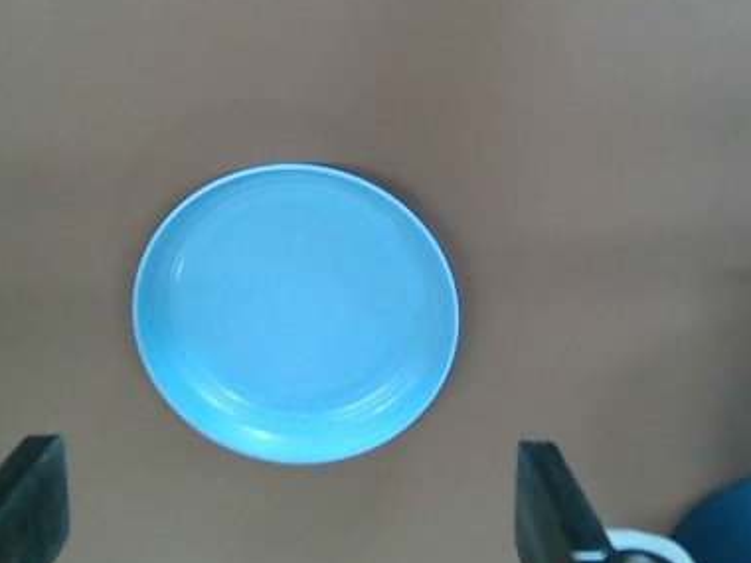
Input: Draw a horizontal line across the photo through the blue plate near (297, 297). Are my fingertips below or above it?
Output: below
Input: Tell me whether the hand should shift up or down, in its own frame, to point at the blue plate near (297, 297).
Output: down
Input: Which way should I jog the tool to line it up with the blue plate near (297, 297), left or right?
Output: left
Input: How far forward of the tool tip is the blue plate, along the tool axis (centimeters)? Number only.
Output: 31.3
